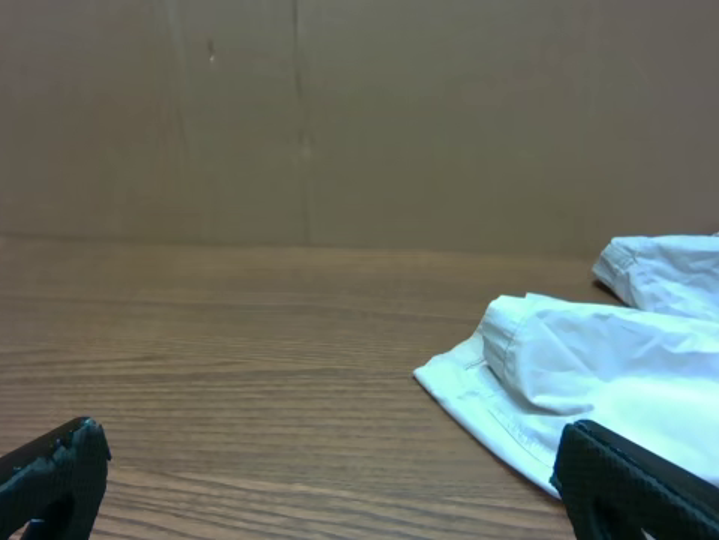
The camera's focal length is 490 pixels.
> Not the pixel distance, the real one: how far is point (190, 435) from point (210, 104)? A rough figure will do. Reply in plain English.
approx 393 millimetres
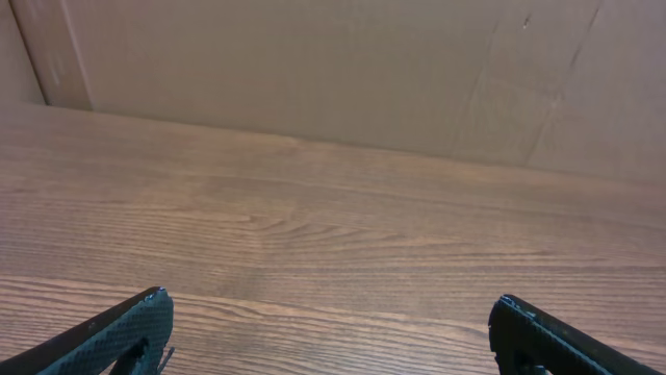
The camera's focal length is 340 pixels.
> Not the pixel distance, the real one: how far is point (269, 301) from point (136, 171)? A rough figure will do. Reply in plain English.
approx 286 millimetres
